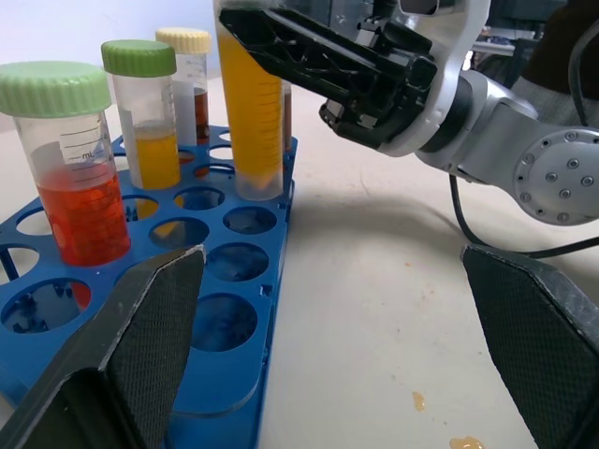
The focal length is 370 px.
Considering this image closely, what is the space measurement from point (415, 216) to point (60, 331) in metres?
0.25

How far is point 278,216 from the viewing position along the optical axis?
0.20 m

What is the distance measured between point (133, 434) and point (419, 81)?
164 millimetres

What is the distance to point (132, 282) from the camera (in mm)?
71

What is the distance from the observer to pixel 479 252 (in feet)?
0.30

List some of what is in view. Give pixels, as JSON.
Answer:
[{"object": "blue rack", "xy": [239, 308]}]

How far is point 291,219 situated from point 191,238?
0.341ft

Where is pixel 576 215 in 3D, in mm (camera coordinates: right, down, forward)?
(162, -5, 213)

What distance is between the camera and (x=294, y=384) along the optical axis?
6.39 inches

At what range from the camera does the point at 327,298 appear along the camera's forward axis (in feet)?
0.69

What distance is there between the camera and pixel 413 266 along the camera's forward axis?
243mm

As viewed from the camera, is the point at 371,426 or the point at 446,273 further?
the point at 446,273

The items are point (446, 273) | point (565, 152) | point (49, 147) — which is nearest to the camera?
point (49, 147)

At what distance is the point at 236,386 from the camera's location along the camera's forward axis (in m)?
0.11

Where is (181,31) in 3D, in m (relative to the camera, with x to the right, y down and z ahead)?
(-0.076, -0.126, 0.239)

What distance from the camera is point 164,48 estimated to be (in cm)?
18.2

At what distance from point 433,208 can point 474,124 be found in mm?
115

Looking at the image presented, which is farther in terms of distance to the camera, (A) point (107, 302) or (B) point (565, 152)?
(B) point (565, 152)
